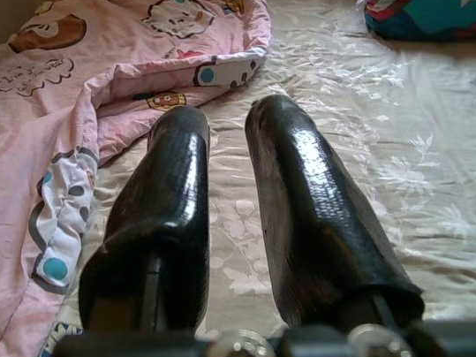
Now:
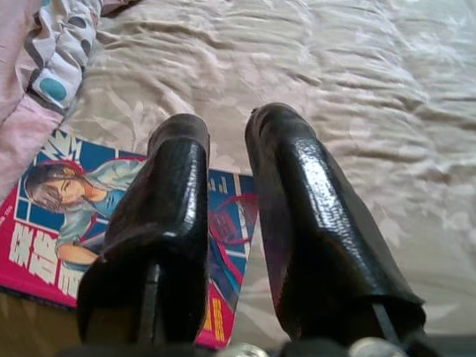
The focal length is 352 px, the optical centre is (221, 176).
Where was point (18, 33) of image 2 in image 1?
[23, 206]
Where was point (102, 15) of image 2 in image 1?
[98, 166]
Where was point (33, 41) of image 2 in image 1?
[36, 222]
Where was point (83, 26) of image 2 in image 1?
[81, 193]
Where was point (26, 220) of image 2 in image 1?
out of view
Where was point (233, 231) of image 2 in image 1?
out of view
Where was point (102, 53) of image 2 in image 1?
[99, 212]
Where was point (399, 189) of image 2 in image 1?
hidden
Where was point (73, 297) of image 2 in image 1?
out of view
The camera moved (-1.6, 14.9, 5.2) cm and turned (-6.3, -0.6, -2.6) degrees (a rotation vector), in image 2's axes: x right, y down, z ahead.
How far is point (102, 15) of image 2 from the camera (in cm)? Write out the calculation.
Same point in image 1: (98, 166)
Lens distortion: small
With the camera's turn undone = (98, 166) rotated by (6.3, 0.6, 2.6) degrees = (102, 122)
Disparity in y = 122 - 15 = 107 px
Pixels from centre = 122 - 176 = -54 px
Depth = (focal length × move down - pixels from centre × move ahead) / disparity = (352 × 14.9 - (-54) × 5.2) / 107 = (5244.8 - (-280.8)) / 107 = 5525.6 / 107 = 51.6 cm
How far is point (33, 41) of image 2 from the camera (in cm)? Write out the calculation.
Same point in image 1: (36, 222)
Lens distortion: small
With the camera's turn undone = (36, 222) rotated by (6.3, 0.6, 2.6) degrees = (41, 175)
Disparity in y = 175 - 41 = 134 px
Pixels from centre = 175 - 176 = -1 px
Depth = (focal length × move down - pixels from centre × move ahead) / disparity = (352 × 14.9 - (-1) × 5.2) / 134 = (5244.8 - (-5.2)) / 134 = 5250 / 134 = 39.2 cm
